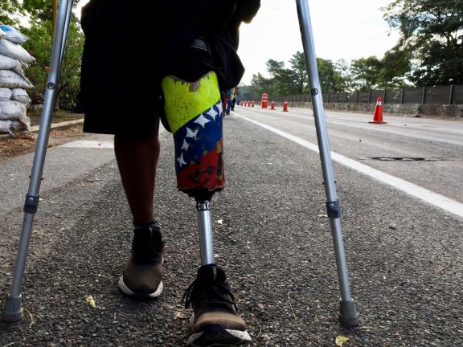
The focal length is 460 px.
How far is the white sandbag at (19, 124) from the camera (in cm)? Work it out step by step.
Endpoints: (10, 127), (30, 123)
Real size ≈ 30.3 cm
Size in the image = √((30 − 10)² + (127 − 123)²) = 20 px
Distance = focal length × real size / size in the image = 460 × 30.3 / 20 = 696.9 cm
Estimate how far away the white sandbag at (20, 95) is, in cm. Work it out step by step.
Endpoints: (11, 93), (30, 99)
Real size ≈ 29.3 cm
Size in the image = √((30 − 11)² + (99 − 93)²) = 20 px
Distance = focal length × real size / size in the image = 460 × 29.3 / 20 = 673.9 cm
